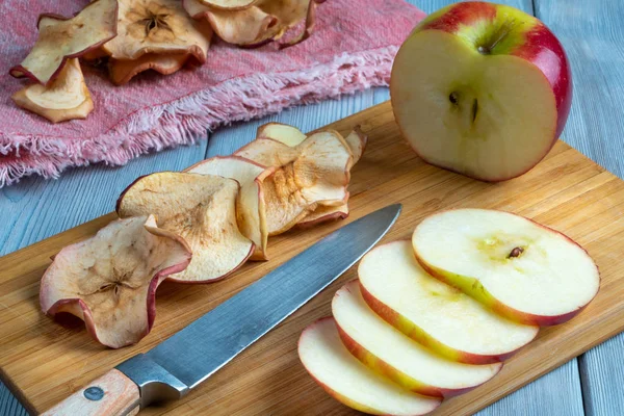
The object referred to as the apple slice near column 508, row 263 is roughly 7.3 cm long.
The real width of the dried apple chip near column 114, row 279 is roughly 5.8 cm.
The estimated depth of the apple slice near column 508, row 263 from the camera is 51.1 cm.
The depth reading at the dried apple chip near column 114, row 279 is 52.0 cm.
